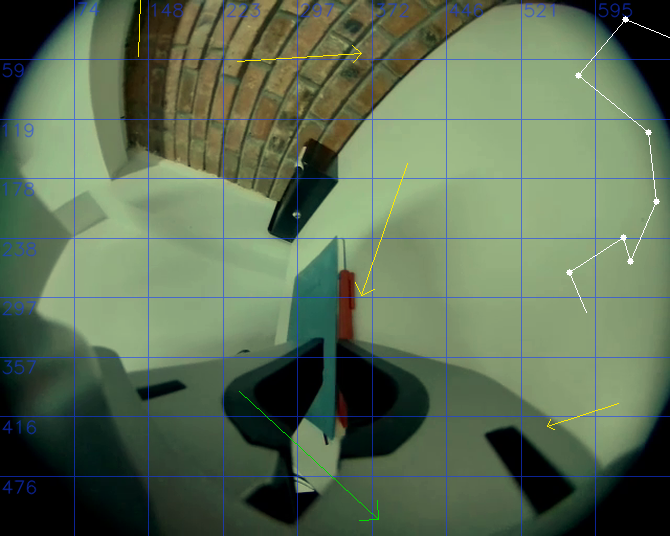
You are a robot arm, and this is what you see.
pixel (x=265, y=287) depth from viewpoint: 535 millimeters
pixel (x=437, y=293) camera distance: 86 millimeters
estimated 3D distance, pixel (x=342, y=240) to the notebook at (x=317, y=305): 85 millimeters
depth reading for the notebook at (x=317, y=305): 185 millimeters
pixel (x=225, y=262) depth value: 464 millimeters
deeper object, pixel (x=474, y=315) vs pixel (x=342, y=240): Pixel (x=342, y=240)
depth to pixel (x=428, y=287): 92 millimeters
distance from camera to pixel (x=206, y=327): 381 millimeters
